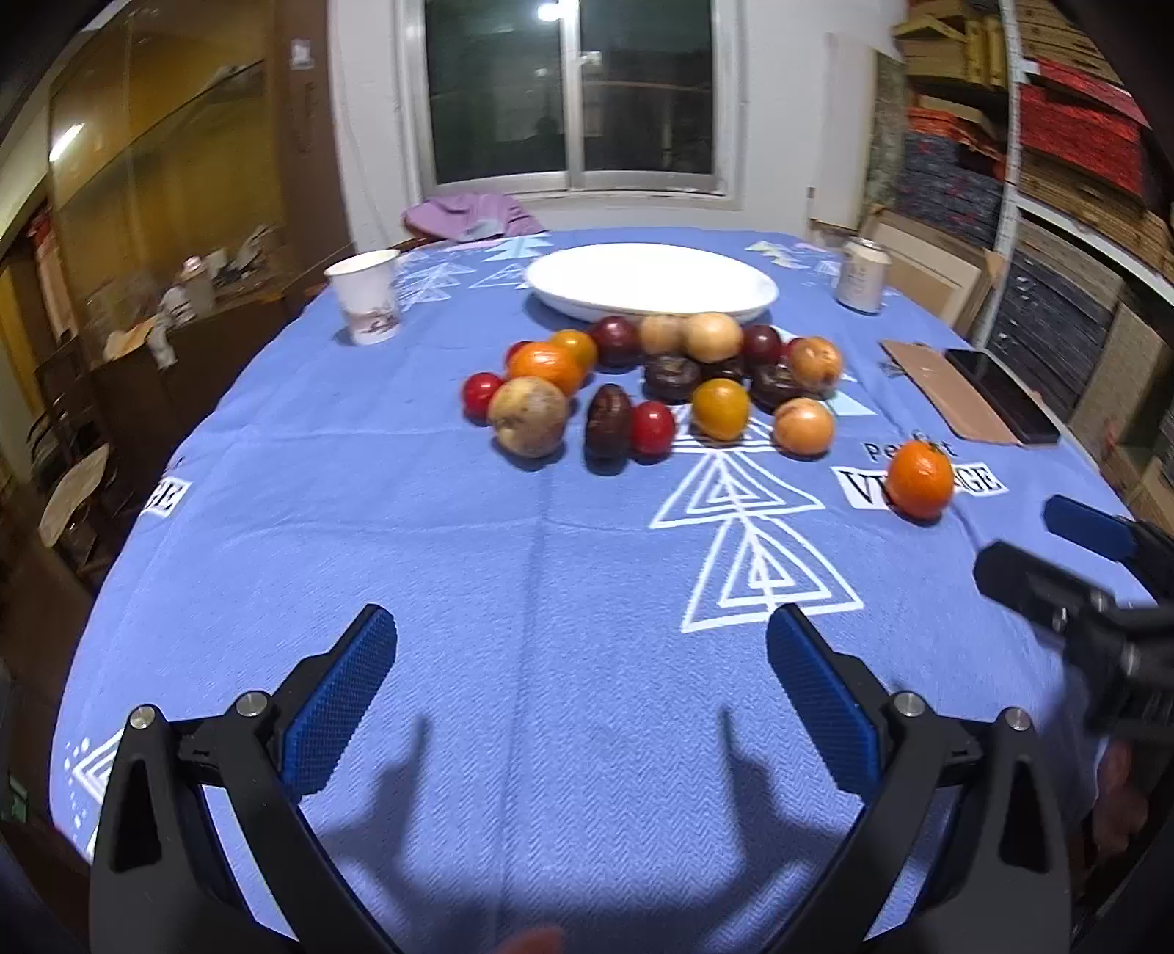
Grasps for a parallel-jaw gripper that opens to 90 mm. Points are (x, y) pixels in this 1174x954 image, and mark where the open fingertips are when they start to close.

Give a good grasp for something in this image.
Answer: [[766, 403], [850, 470]]

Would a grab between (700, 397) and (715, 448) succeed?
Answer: Yes

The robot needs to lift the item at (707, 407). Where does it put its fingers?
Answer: [[672, 409], [765, 428]]

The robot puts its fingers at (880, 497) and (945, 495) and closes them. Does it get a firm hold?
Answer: Yes

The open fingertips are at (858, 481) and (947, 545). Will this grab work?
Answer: No

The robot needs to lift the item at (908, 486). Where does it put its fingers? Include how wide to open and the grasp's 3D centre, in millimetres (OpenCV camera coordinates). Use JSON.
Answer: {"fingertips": [[870, 465], [955, 524]], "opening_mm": 67, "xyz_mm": [196, 6, 213]}

